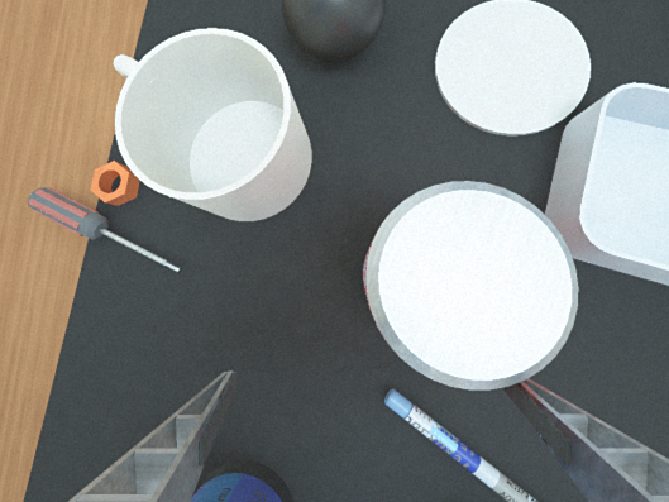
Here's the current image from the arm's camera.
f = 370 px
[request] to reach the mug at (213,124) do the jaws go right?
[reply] no
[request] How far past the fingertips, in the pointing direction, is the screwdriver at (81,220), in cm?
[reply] 11.9
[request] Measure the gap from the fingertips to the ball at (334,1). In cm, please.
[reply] 19.2
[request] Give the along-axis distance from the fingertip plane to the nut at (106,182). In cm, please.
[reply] 13.8
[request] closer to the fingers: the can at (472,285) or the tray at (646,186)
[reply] can
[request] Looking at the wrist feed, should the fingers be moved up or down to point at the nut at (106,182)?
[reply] up
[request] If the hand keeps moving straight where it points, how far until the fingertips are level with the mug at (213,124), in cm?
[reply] 14.3
